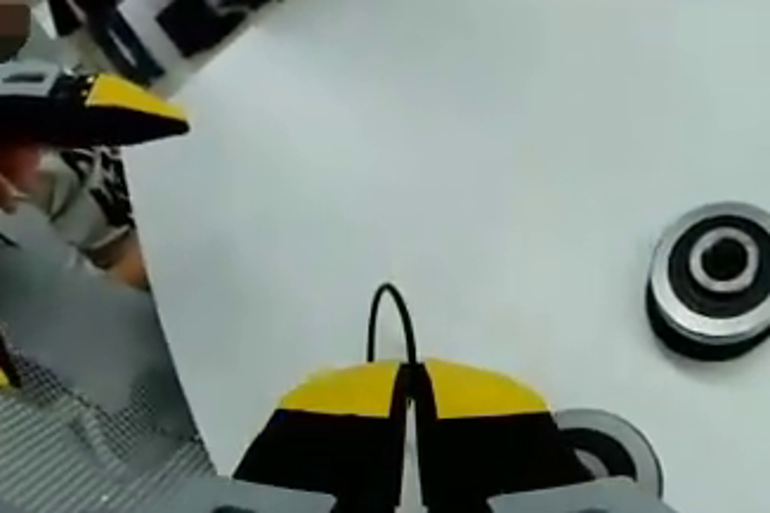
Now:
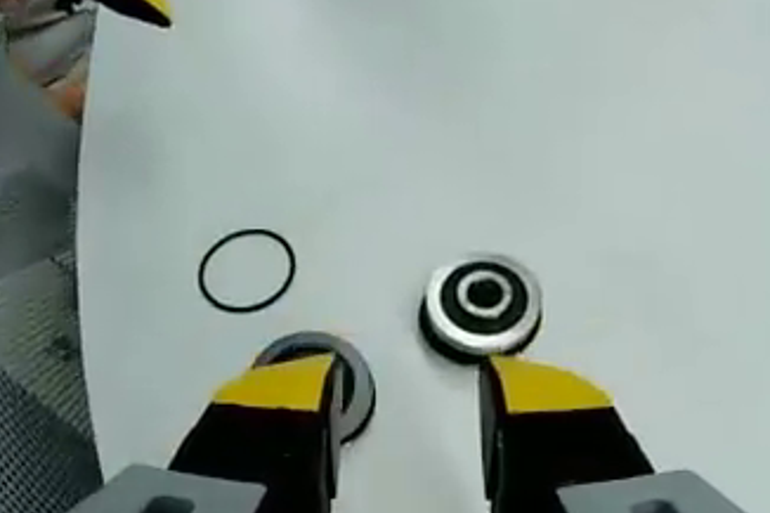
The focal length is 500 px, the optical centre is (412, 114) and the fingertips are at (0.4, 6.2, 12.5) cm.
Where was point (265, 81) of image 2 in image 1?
[323, 151]
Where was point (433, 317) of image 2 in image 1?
[672, 317]
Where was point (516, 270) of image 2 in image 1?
[746, 214]
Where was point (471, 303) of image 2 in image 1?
[713, 279]
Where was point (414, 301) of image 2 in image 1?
[638, 305]
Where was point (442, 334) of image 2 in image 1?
[691, 332]
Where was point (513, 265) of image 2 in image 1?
[740, 210]
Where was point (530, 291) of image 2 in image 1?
out of view
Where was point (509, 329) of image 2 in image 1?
[768, 296]
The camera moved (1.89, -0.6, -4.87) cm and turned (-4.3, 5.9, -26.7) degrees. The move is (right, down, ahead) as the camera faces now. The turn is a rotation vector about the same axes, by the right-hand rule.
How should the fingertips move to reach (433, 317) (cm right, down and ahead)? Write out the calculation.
In image 1: (672, 317)
Lens distortion: too large to triangulate
Estimated depth: about 16.1 cm
Right of the camera: about 0.7 cm
Down from the camera: about 6.9 cm
Offset = (right, down, depth) - fingertips = (0.7, 6.9, 16.1) - (0.4, 6.2, 12.5) = (0.3, 0.7, 3.6) cm
Between the fingers? no
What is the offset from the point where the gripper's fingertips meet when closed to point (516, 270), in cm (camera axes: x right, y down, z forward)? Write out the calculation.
In image 1: (746, 214)
Lens distortion: too large to triangulate
Estimated depth: about 17.4 cm
Right of the camera: about 3.8 cm
Down from the camera: about 5.7 cm
Offset = (right, down, depth) - fingertips = (3.8, 5.7, 17.4) - (0.4, 6.2, 12.5) = (3.4, -0.5, 4.9) cm
Between the fingers? no
